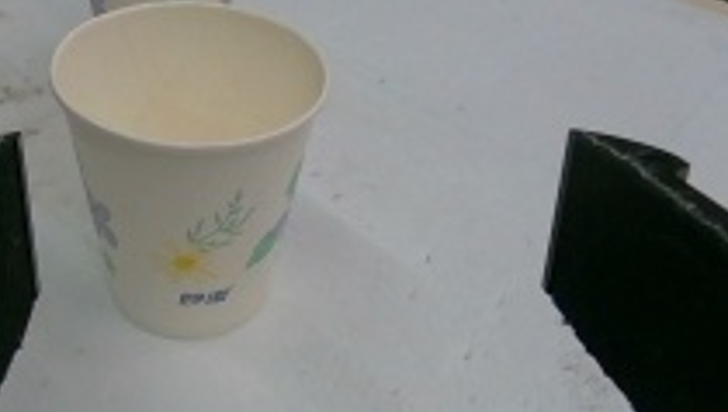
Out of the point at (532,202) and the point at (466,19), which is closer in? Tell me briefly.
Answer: the point at (532,202)
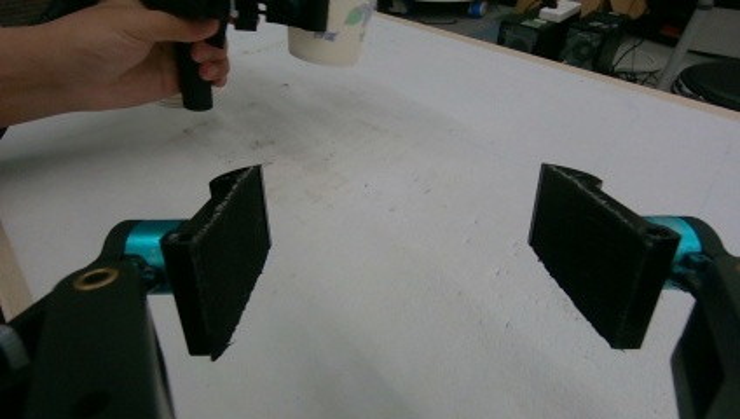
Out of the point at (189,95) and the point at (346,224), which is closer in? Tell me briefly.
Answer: the point at (346,224)
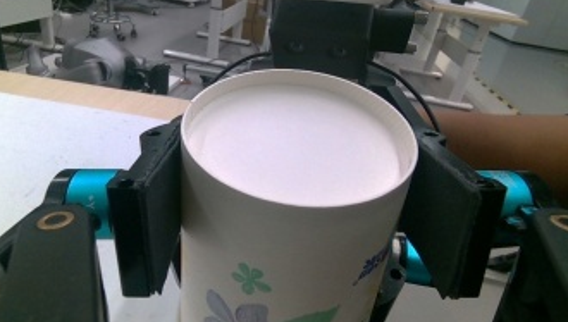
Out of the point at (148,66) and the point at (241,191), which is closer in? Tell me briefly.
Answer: the point at (241,191)
